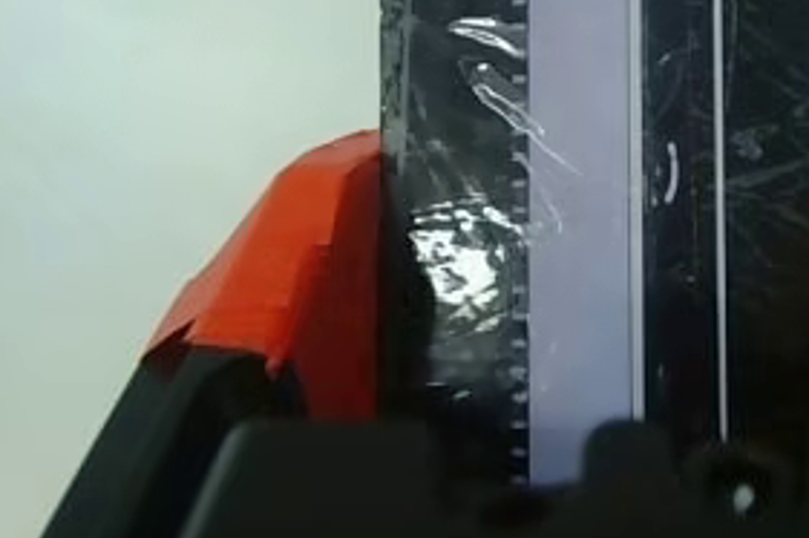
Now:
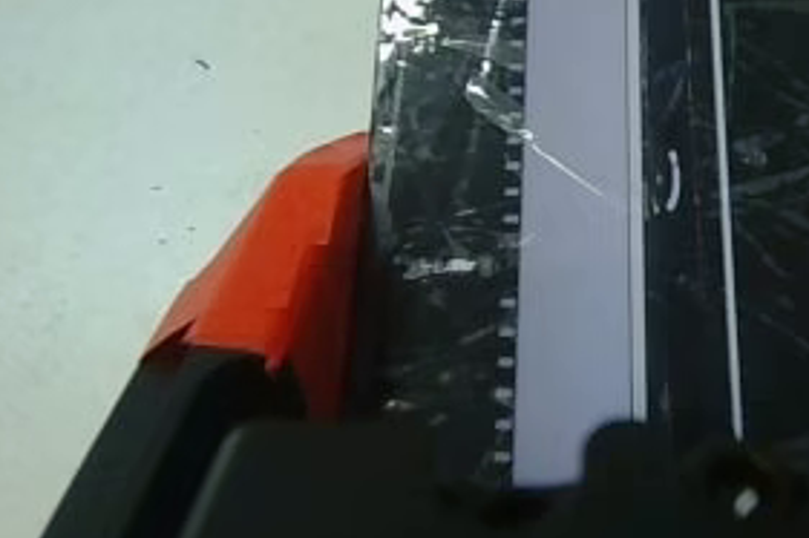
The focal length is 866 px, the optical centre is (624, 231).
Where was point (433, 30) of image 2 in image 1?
moved
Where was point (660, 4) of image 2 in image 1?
moved
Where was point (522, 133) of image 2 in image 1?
moved
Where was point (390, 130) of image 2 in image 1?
moved
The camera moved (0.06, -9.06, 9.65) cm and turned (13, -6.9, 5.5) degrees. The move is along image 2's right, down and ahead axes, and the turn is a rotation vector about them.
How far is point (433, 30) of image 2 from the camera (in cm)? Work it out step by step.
In image 1: it moved, so can't triangulate
Estimated depth ≈ 11.4 cm
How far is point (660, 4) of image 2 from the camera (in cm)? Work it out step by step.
In image 1: it moved, so can't triangulate
Estimated depth ≈ 11.3 cm
